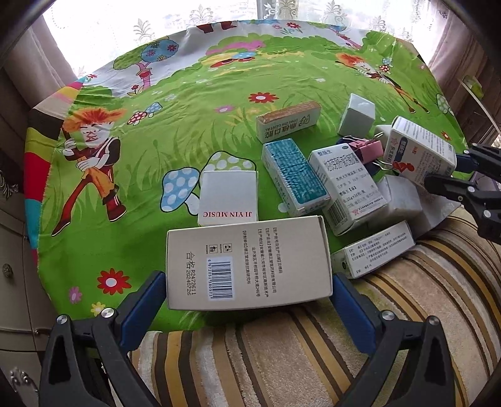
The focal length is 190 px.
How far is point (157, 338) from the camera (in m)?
0.110
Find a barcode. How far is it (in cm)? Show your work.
Location: (219, 270)
Endpoints: (219, 256), (220, 299)
Apparent size = √((220 − 219)² + (299 − 256)²) = 43 px
Real size ≈ 2.4 cm
Depth = focal length × real size / apparent size = 190 × 2.4 / 43 = 10.6 cm
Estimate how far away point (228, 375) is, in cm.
8.2
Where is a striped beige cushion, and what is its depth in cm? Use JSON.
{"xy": [296, 355], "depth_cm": 8.7}
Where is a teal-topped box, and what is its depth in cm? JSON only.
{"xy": [301, 191], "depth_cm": 14.5}
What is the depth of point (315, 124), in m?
0.211
